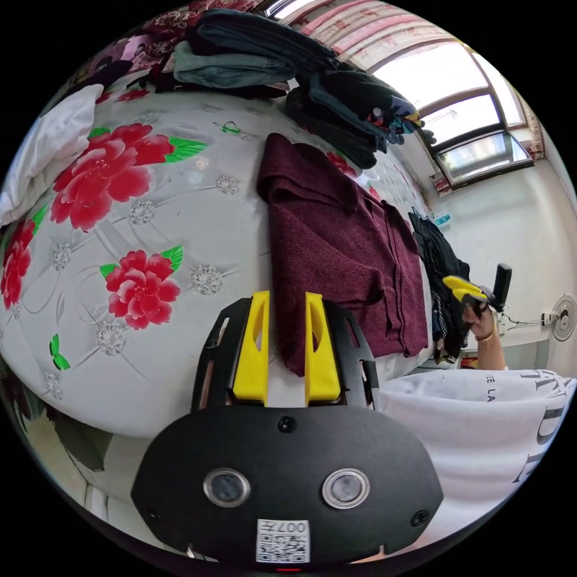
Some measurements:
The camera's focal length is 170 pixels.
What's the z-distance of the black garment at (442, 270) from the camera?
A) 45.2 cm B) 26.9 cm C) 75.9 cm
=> C
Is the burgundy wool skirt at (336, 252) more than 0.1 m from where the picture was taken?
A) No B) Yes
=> B
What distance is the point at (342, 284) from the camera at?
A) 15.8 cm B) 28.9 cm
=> B
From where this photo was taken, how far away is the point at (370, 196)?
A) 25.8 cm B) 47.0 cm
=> B
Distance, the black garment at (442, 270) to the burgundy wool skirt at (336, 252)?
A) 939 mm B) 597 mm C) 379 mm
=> A
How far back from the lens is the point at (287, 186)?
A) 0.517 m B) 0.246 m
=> B
